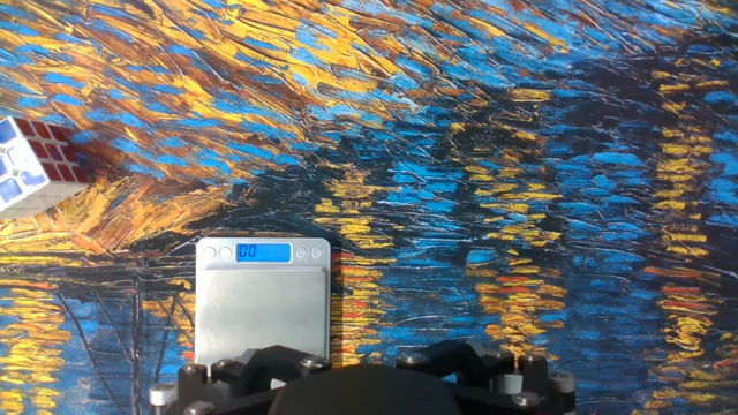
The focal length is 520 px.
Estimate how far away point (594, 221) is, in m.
0.43
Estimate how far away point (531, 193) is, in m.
0.43
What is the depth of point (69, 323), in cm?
41.9
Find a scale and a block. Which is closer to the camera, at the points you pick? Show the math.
Scale: pixel (262, 300), depth: about 41.0 cm
Block: pixel (42, 174), depth: about 36.5 cm
Compare the depths: 36.5 < 41.0
Answer: block
